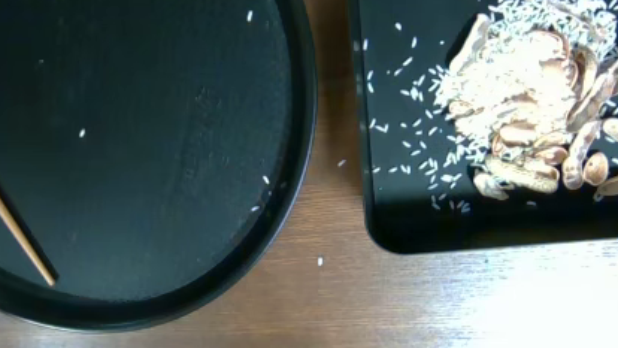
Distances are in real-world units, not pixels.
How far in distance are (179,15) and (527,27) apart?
0.217m

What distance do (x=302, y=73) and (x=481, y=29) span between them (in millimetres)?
112

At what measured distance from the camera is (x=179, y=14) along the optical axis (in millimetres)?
320

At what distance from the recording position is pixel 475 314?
1.219ft

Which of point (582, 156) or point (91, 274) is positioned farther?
point (91, 274)

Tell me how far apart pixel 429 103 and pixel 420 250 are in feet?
0.313

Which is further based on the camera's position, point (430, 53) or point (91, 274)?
point (91, 274)

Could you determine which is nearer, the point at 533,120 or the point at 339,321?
the point at 533,120

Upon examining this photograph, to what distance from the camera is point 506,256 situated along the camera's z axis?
361 mm

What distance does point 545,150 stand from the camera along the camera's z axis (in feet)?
1.095

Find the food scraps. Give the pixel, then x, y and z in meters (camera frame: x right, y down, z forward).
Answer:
(545, 84), at (0.142, -0.054, 0.322)

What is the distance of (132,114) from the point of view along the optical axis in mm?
336

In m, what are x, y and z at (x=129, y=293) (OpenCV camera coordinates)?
(-0.145, 0.096, 0.370)

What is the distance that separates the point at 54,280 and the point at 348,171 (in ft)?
0.829

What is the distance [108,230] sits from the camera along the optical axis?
358 mm

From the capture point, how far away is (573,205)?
346 mm

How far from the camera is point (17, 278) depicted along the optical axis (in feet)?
1.218

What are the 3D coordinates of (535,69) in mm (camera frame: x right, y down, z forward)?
(136, -63, 321)
